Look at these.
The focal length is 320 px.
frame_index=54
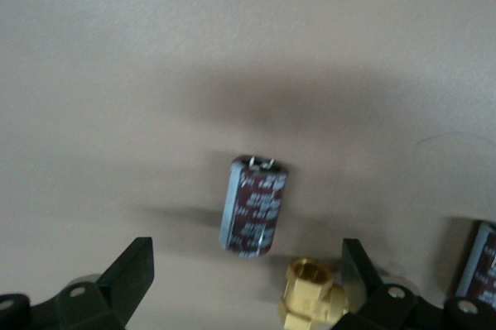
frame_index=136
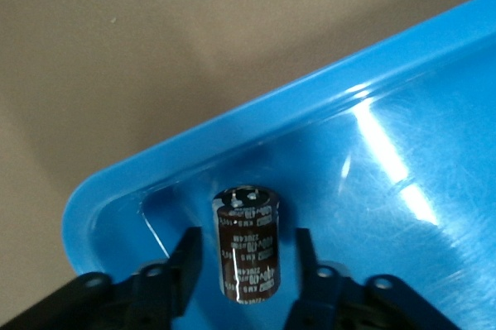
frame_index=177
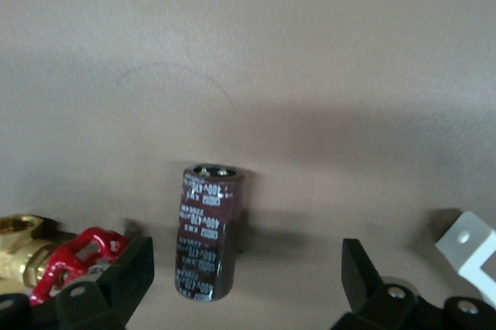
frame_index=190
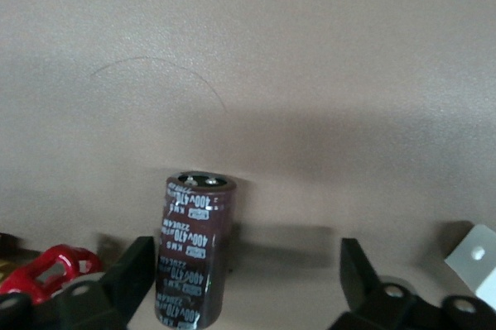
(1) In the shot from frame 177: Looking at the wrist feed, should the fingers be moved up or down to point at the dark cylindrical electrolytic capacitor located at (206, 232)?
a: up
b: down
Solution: a: up
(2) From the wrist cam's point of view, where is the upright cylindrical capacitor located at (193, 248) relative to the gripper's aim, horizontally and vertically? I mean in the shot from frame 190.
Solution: Left 0.8 inches, up 0.8 inches.
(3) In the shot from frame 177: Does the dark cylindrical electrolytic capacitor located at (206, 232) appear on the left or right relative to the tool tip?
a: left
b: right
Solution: a: left
